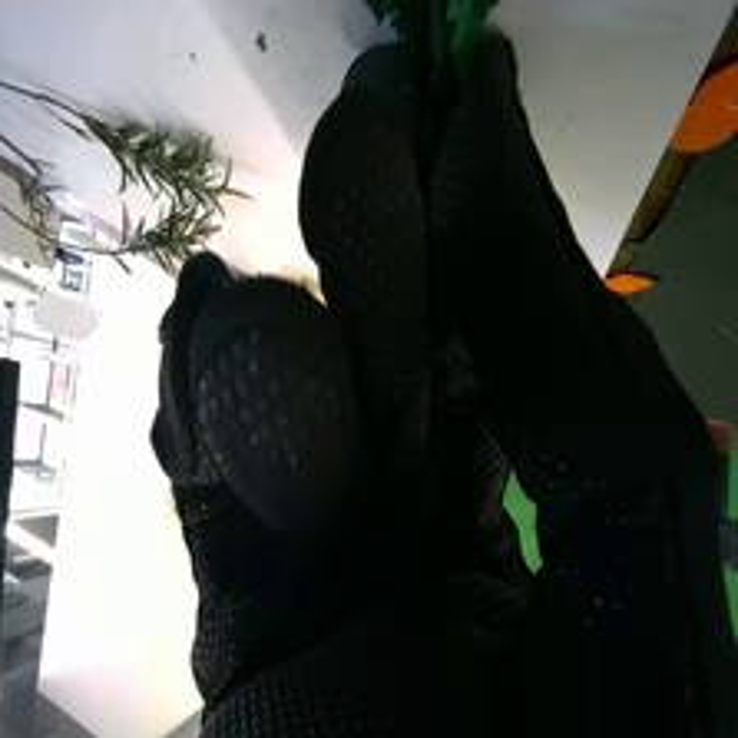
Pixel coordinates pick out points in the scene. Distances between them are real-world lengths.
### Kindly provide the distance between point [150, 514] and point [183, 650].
Straight line: 66 cm.

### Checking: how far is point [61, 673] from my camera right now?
About 276 cm from the camera.

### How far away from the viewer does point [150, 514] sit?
I'd say 270 cm.

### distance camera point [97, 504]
Maybe 280 cm.

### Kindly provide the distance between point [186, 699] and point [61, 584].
Looks like 106 cm.

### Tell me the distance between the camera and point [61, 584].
Its depth is about 282 cm.

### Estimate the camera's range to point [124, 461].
Close to 277 cm.

